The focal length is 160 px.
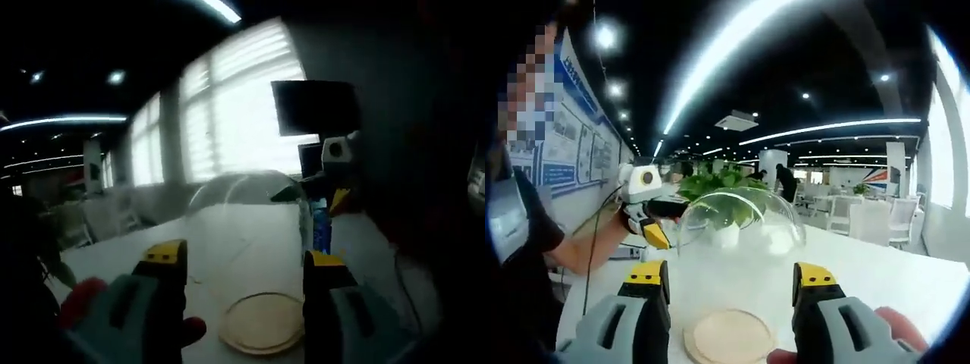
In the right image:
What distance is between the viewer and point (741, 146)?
5622 millimetres

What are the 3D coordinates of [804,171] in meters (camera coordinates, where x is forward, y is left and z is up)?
(5.236, -2.487, 0.509)

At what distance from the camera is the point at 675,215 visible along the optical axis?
273mm

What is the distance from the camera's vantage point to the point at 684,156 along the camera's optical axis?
5.633 m

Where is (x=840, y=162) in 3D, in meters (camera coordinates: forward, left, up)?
(4.655, -3.703, 0.821)

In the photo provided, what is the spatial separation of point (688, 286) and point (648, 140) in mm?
5972

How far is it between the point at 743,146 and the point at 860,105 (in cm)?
409.8

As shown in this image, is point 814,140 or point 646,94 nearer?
point 646,94

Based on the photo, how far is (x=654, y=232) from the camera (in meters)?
0.178

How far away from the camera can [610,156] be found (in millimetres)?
3729

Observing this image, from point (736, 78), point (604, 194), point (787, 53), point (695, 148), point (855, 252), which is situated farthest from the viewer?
point (695, 148)

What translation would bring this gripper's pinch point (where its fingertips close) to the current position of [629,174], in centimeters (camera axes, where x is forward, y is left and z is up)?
(10.8, 19.4, 7.5)

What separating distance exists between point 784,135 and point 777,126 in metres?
0.646

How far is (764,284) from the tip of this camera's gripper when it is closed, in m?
0.342

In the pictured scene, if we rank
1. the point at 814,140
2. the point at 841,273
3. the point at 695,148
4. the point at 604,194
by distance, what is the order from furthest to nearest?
the point at 695,148, the point at 814,140, the point at 604,194, the point at 841,273

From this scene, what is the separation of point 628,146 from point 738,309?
6.692 m

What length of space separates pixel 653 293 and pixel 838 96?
3470mm

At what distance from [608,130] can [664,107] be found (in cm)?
186.1

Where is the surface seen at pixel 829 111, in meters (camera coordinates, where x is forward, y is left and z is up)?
(2.824, -2.132, 1.656)

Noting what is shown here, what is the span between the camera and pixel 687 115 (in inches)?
148.48

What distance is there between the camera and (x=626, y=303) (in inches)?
1.87

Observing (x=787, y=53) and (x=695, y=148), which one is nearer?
(x=787, y=53)

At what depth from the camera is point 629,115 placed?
3414 mm

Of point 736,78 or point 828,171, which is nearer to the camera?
point 736,78

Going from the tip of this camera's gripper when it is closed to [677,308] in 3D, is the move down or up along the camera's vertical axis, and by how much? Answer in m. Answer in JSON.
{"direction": "down", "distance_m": 0.212}

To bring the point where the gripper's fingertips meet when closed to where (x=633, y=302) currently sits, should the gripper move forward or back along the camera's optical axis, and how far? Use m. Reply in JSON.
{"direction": "back", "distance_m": 0.078}

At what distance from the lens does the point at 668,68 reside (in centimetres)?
197.2
